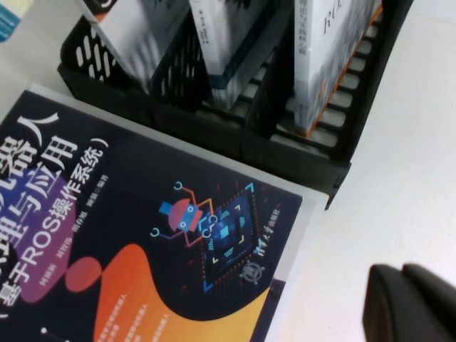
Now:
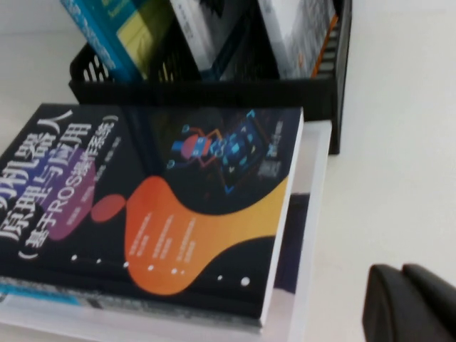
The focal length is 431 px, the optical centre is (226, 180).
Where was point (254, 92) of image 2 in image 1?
[260, 148]
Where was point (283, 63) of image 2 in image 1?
[302, 99]
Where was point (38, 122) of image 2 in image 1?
[19, 121]
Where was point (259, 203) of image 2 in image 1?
[234, 317]
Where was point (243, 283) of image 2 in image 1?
out of view
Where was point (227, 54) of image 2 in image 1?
[245, 49]
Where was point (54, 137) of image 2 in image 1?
[35, 150]
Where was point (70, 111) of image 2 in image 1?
[56, 115]
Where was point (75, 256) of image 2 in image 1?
[44, 329]
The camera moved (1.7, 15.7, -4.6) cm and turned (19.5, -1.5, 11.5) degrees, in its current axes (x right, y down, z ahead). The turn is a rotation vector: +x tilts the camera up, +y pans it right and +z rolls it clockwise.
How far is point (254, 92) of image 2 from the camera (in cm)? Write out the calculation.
Same point in image 1: (260, 148)
Lens distortion: small
Corrected for the turn = (260, 148) rotated by (-19.5, 1.5, -11.5) degrees = (280, 289)
Parallax in y = 289 - 92 = 197 px
Pixels from centre = 289 - 180 = 109 px
Depth = (focal length * move down - pixels from centre * move ahead) / parallax = (431 * 15.7 - 109 * (-4.6)) / 197 = (6766.7 - (-501.4)) / 197 = 7268.1 / 197 = 36.9 cm
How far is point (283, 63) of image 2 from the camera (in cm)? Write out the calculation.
Same point in image 1: (302, 99)
Lens distortion: small
Corrected for the turn = (302, 99) rotated by (-19.5, 1.5, -11.5) degrees = (310, 231)
Parallax in y = 231 - 63 = 168 px
Pixels from centre = 231 - 180 = 51 px
Depth = (focal length * move down - pixels from centre * move ahead) / parallax = (431 * 15.7 - 51 * (-4.6)) / 168 = (6766.7 - (-234.6)) / 168 = 7001.3 / 168 = 41.7 cm
